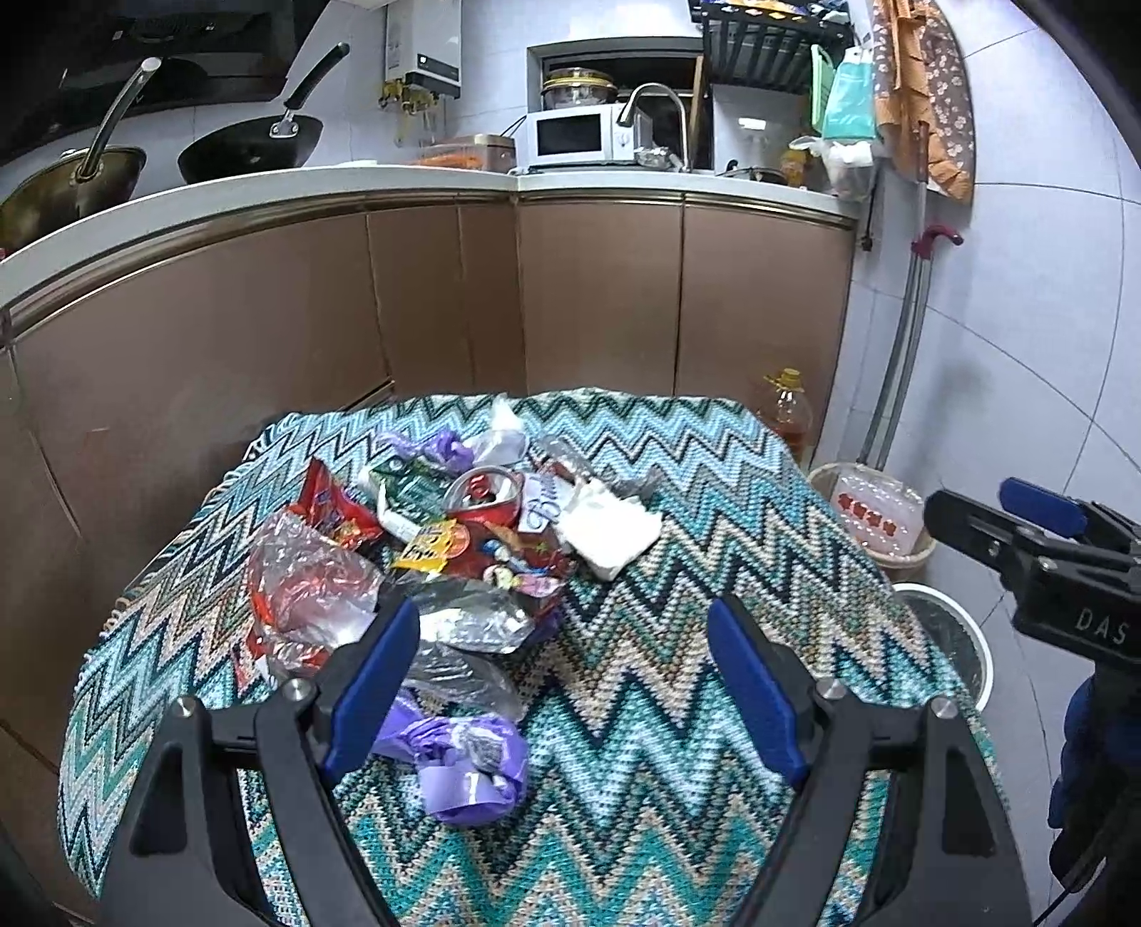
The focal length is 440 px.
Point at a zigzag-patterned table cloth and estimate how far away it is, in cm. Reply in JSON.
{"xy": [642, 713], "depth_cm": 19.6}
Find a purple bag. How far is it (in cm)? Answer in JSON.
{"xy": [464, 764], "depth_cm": 13.0}
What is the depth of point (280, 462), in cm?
40.4
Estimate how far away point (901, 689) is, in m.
0.18
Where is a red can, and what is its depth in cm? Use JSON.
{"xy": [485, 499], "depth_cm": 28.5}
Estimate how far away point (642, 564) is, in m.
0.29
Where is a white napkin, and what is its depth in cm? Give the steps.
Location: (607, 528)
Edges: (574, 490), (639, 555)
Span in the image = √((639 − 574)² + (555 − 490)²) = 92 px
True span ≈ 6.2 cm
Distance = focal length × true span ÷ span in the image = 440 × 6.2 ÷ 92 = 29.7 cm
